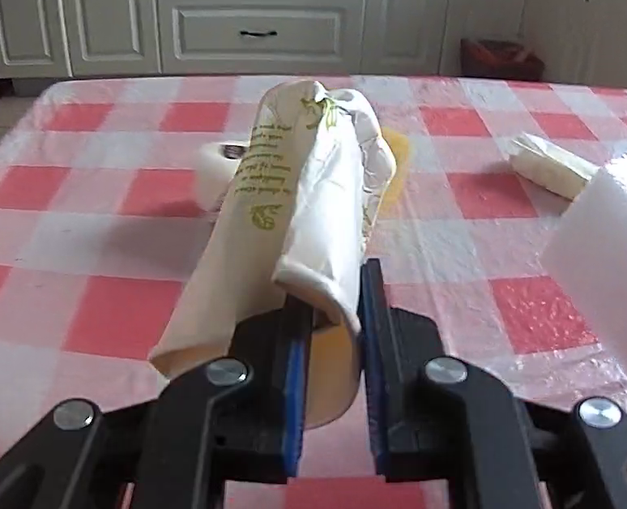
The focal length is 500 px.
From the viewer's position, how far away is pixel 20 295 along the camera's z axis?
25.5cm

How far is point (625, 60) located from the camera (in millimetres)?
997

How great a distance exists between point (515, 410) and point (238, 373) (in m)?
0.044

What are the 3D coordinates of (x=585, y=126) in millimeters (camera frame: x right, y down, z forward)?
(267, -116, 428)

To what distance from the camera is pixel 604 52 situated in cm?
108.5

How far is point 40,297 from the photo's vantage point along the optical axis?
0.841 feet

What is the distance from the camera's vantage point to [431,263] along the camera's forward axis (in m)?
0.289

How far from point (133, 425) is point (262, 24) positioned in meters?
1.714

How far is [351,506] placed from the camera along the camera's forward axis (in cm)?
18.4

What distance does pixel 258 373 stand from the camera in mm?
84

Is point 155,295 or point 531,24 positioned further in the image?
point 531,24

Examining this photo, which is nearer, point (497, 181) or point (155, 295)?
point (155, 295)

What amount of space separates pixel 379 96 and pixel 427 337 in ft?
1.304

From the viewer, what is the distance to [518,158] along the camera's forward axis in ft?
1.131

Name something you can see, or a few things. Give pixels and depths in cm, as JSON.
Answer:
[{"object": "creased paper bag", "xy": [289, 211], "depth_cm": 11.5}]

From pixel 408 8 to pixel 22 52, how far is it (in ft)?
4.923

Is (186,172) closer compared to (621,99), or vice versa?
(186,172)

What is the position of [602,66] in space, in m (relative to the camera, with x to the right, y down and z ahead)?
(0.778, -0.473, 1.107)
